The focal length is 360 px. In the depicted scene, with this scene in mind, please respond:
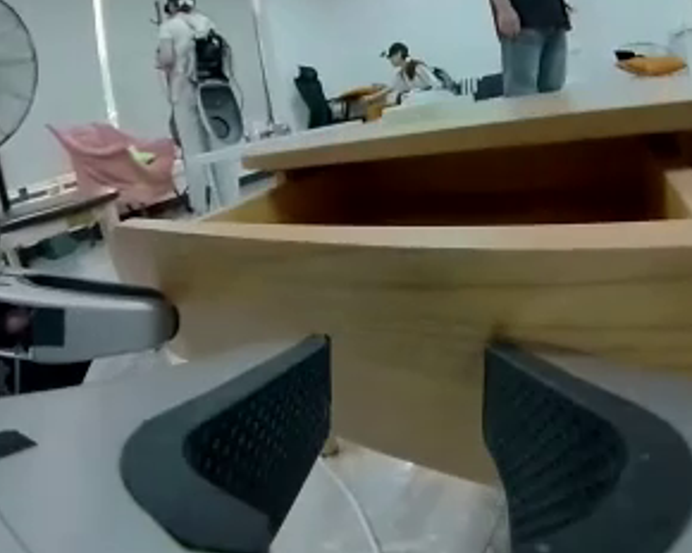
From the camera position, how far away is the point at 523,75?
1.208 metres

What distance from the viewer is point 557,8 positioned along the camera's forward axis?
1.038 metres

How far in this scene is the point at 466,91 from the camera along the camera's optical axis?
10.275 ft

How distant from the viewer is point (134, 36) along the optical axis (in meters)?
2.470

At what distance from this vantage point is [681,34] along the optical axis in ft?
5.142

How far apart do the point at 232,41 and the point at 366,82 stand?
62.52 inches

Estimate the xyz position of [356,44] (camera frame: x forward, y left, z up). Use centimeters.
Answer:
(363.3, -4.2, 267.6)

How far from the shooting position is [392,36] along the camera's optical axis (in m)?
3.346

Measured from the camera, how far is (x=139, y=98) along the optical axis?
2667 mm

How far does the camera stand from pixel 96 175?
78.87 inches

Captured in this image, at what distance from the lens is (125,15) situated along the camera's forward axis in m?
2.351

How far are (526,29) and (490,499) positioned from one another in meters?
1.529

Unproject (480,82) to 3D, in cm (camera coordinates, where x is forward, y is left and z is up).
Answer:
(298.2, -129.5, 186.0)

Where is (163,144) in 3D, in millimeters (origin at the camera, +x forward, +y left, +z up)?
(2421, 1349, 877)
